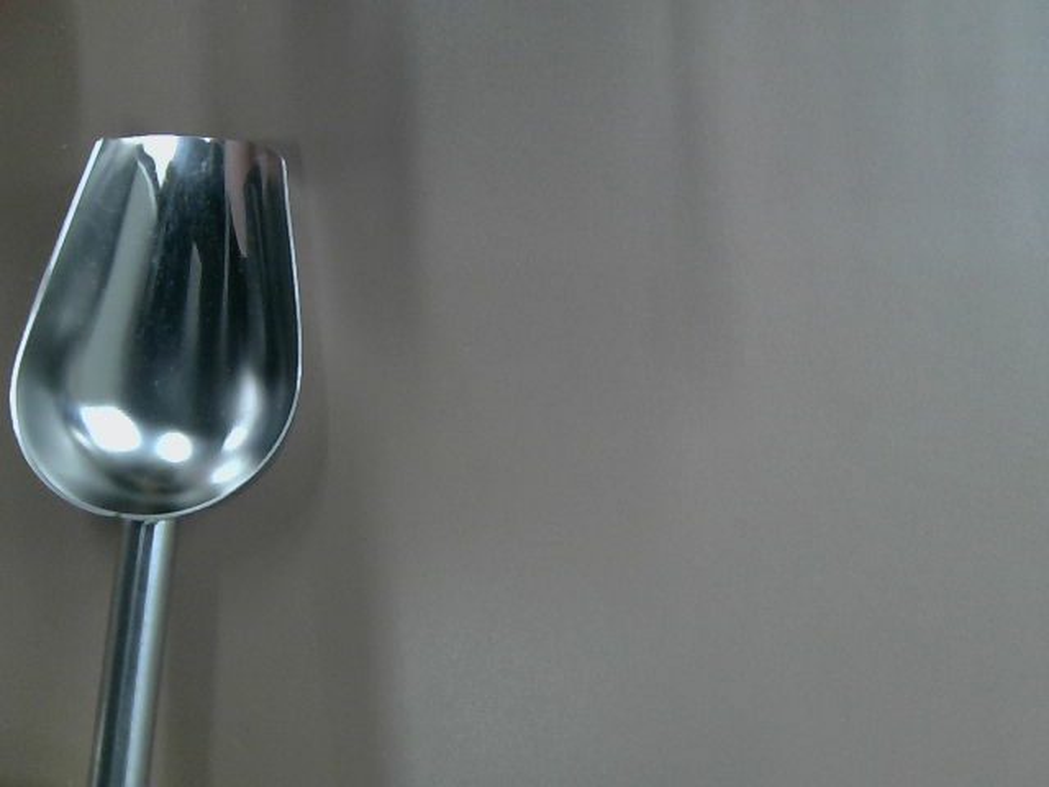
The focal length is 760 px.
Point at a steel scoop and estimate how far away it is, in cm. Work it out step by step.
Position in the image: (154, 384)
Edge pixels: (10, 403), (236, 488)
Span in pixels = √((236 - 10)² + (488 - 403)²) = 241 px
Real span ≈ 8.0 cm
Distance from the camera = focal length × real span / span in pixels = 760 × 8.0 / 241 = 25.2 cm
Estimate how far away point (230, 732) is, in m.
0.304
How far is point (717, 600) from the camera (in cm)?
31.3
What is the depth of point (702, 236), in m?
0.310
